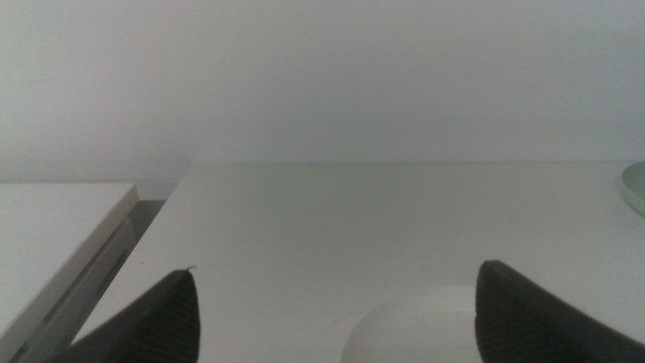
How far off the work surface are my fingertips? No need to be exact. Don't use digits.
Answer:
Nineteen centimetres.
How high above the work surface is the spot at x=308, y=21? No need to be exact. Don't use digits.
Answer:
Twenty centimetres.
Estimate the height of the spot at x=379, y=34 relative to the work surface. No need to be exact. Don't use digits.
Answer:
Eighteen centimetres.
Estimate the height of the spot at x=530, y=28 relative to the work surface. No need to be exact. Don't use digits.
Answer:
Eighteen centimetres.
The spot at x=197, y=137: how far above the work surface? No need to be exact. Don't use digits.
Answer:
Five centimetres.
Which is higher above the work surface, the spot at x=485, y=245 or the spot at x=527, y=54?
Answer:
The spot at x=527, y=54.
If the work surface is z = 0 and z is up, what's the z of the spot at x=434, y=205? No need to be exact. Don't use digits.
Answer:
Zero centimetres.
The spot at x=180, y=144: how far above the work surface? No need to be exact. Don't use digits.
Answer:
Three centimetres.
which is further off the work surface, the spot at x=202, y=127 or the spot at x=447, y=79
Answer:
The spot at x=447, y=79.
